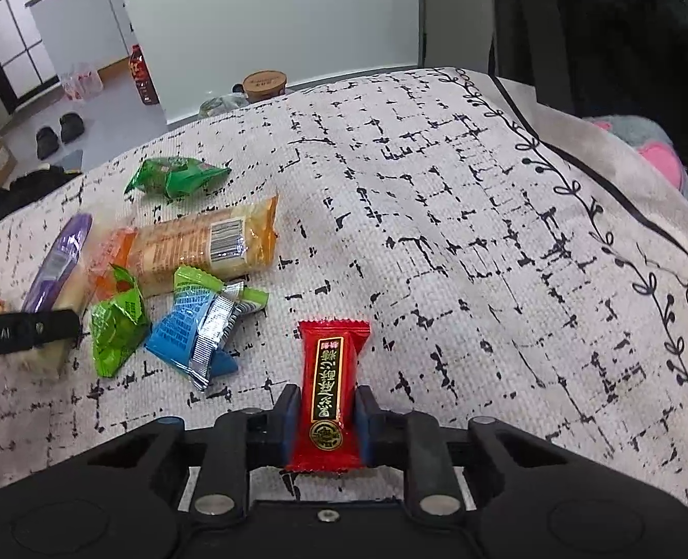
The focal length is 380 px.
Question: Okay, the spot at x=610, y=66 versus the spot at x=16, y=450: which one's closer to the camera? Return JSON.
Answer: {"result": "spot at x=16, y=450"}

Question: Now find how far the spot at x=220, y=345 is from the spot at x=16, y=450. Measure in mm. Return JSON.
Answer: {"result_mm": 167}

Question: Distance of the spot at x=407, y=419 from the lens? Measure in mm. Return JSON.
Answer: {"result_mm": 92}

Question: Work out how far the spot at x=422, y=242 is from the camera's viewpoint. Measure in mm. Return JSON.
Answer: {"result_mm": 190}

